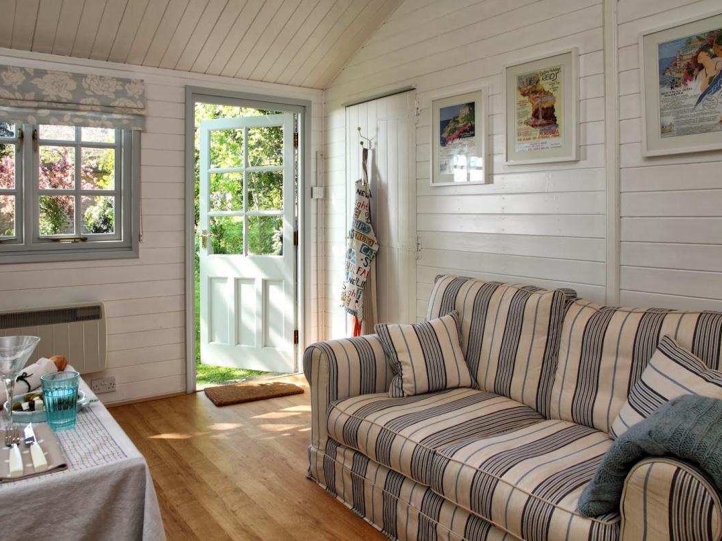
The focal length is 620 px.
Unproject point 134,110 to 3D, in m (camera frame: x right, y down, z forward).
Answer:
(-1.39, -0.98, 3.76)

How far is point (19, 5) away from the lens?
313 cm

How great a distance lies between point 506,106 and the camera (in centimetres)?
310

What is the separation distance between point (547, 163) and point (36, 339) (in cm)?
229

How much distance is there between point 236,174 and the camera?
4.66 m

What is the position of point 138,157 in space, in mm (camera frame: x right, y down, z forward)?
(-1385, -703, 3819)

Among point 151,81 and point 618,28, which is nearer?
point 618,28

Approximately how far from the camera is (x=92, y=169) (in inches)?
149

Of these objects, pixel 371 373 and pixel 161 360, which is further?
pixel 161 360

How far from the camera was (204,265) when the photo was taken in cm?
479

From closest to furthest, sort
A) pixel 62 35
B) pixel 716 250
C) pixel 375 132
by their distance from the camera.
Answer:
pixel 716 250, pixel 62 35, pixel 375 132

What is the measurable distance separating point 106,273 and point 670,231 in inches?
121

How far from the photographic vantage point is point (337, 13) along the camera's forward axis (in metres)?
3.84

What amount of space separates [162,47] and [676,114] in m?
2.85

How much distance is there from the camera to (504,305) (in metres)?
2.74

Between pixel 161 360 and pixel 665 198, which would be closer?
pixel 665 198

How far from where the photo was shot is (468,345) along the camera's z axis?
284cm

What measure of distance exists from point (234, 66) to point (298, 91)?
22.3 inches

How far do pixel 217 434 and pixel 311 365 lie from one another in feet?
3.48

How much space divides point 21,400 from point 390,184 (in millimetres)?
2621

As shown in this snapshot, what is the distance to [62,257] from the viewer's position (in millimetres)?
3619

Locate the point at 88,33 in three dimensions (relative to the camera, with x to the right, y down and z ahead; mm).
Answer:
(-1531, -1332, 3438)

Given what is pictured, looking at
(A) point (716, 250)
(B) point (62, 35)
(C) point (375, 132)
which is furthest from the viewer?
(C) point (375, 132)
